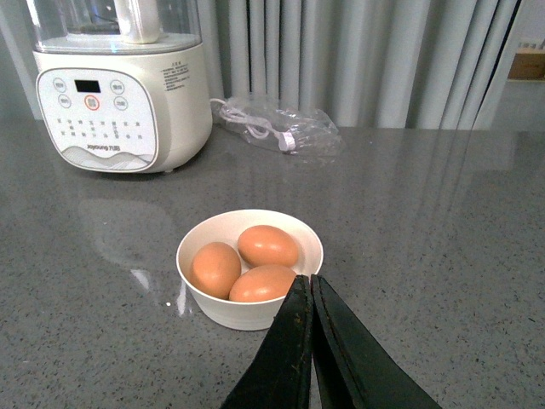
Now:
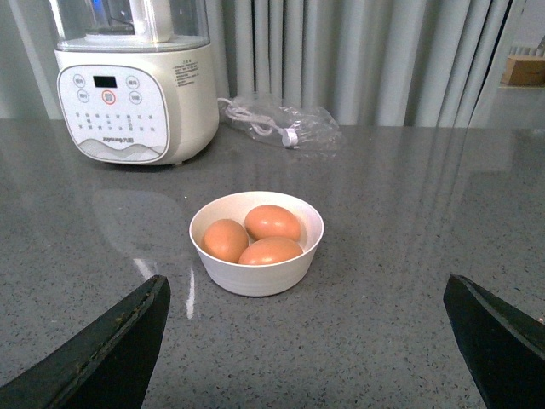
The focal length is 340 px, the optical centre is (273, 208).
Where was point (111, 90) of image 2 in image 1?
[95, 95]
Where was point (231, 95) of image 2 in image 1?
[225, 95]
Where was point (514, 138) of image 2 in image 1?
[520, 142]
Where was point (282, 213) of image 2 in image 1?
[278, 235]
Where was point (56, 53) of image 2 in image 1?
[35, 54]
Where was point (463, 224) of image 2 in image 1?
[471, 242]
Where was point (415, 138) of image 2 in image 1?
[418, 142]
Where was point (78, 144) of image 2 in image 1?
[61, 151]
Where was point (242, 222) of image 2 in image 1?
[234, 245]
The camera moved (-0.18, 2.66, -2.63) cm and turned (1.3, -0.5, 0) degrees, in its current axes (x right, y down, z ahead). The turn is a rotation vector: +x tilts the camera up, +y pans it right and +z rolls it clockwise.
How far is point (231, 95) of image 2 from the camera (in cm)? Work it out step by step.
Match in image 1: (225, 95)
Lens distortion: small
With the camera's turn undone = (225, 95) rotated by (-1.3, 0.5, 0) degrees = (228, 104)
Parallax in y = 104 - 95 = 9 px, too small to triangulate
Depth by eye ≈ 72.8 cm
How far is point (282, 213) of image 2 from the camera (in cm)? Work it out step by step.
Match in image 1: (278, 235)
Lens distortion: small
With the camera's turn undone = (278, 235) rotated by (-1.3, 0.5, 0) degrees = (281, 243)
Parallax in y = 243 - 213 = 30 px
Pixels from centre = 243 - 208 = 35 px
Depth = (focal length * move down - pixels from centre * move ahead) / parallax = (340 * 2.66 - 35 * (-2.63)) / 30 = (904.4 - (-92.05)) / 30 = 996.45 / 30 = 33.2 cm
